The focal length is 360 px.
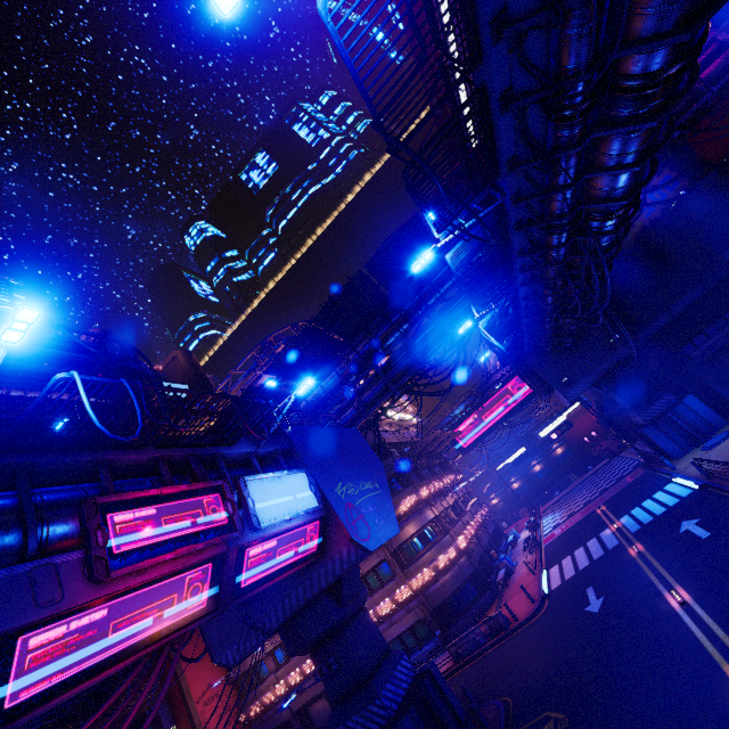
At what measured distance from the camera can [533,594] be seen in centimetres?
2280

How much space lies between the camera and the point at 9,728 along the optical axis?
560 centimetres

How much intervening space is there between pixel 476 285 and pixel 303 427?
9.76 meters

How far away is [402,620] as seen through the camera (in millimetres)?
27156

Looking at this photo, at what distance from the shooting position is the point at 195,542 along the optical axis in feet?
28.1

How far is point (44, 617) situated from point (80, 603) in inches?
20.5

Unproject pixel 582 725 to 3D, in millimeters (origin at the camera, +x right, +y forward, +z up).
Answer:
(6672, 11148, -11027)

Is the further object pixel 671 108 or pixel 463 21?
pixel 671 108

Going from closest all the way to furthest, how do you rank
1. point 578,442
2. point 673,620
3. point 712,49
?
point 673,620 < point 712,49 < point 578,442

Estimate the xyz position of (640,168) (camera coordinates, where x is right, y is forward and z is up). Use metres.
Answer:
(7.08, 9.34, 5.04)

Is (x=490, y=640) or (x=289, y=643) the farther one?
(x=490, y=640)

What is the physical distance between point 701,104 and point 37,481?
101 ft

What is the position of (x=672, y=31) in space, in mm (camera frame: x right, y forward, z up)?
(5339, 6316, 5774)

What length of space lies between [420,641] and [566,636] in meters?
14.5

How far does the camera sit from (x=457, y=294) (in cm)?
2328

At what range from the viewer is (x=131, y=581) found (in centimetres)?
722

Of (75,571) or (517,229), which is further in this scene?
(517,229)

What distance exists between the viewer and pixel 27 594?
19.6ft

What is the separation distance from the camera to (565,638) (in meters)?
16.1

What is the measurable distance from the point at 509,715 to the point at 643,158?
1952 centimetres

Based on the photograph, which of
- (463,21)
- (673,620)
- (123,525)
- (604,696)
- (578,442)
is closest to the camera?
(463,21)

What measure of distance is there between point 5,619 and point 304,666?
31.1 m

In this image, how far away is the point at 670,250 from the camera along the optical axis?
93.1ft
